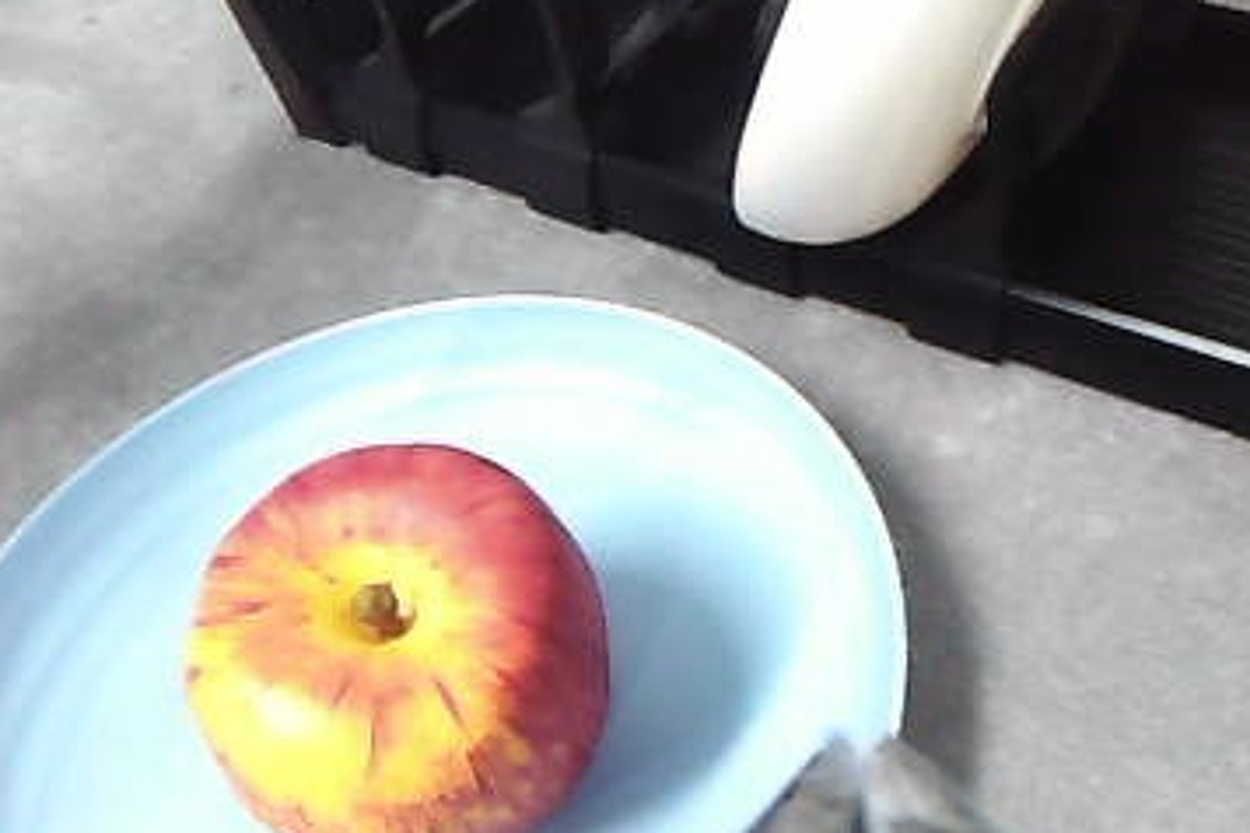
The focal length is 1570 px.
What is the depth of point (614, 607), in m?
0.332
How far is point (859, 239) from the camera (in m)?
0.356
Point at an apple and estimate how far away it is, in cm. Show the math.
Location: (400, 628)
Endpoints: (187, 658), (607, 658)
Size in pixels = 607 - 187 = 420 px
Physical size ≈ 6.7 cm
Depth = focal length · physical size / size in pixels = 1570 · 6.7 / 420 = 25.0 cm
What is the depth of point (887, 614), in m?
0.295
